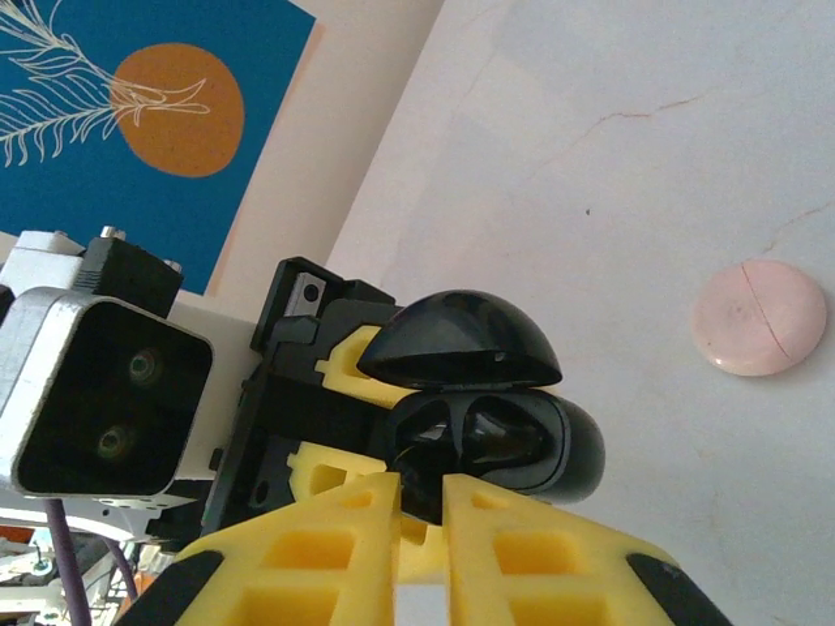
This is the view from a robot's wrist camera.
(1) The gripper tips — how far from the small pink round disc? Measure in centimeters.
Solution: 17.7 centimeters
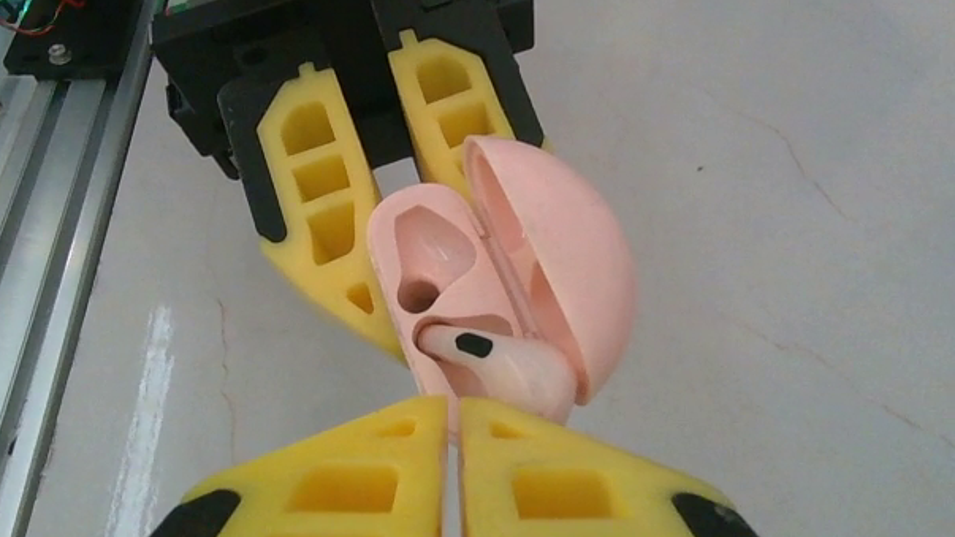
(2) The gripper tips — how far from the pink earbud? Measure in centimeters.
Solution: 1.4 centimeters
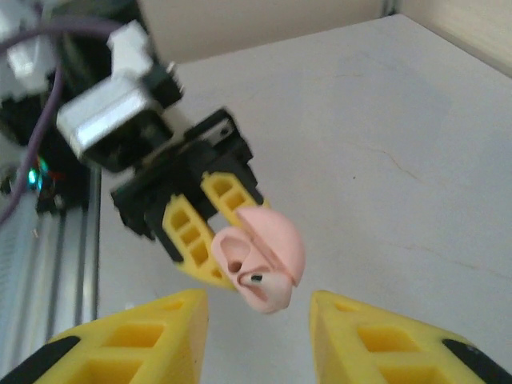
(3) The gripper tips — how far from the pink earbud? Measure in centimeters.
Solution: 5.8 centimeters
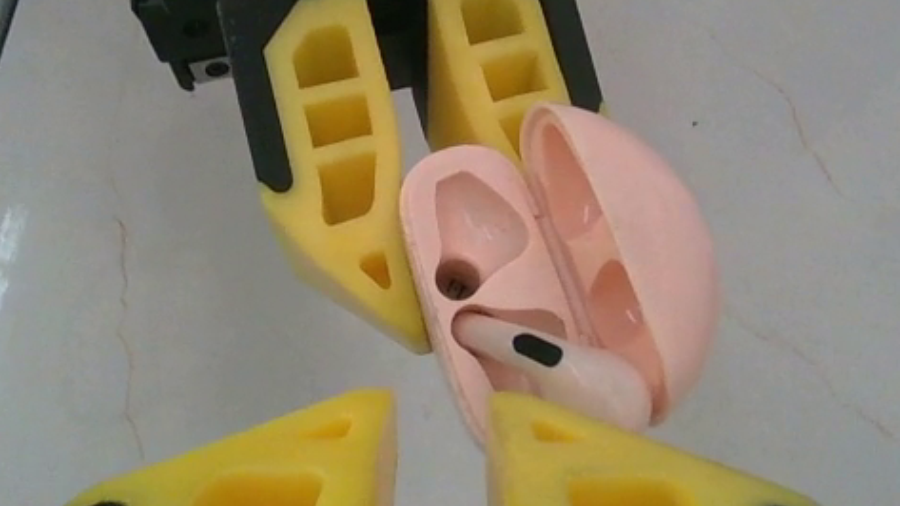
(4) The gripper tips — how far from the pink earbud? Measure in centimeters.
Solution: 1.9 centimeters
